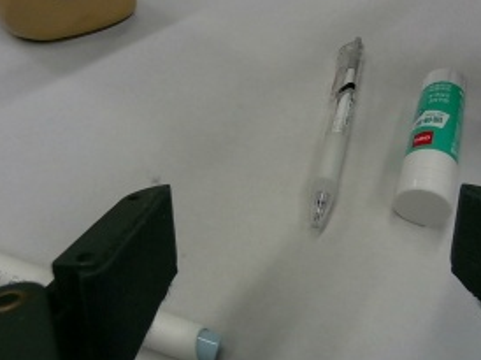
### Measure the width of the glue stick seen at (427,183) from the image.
The width across the glue stick seen at (427,183) works out to 2.2 centimetres.

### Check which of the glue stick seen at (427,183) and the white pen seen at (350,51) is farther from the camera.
For the glue stick seen at (427,183) versus the white pen seen at (350,51), the deeper object is the white pen.

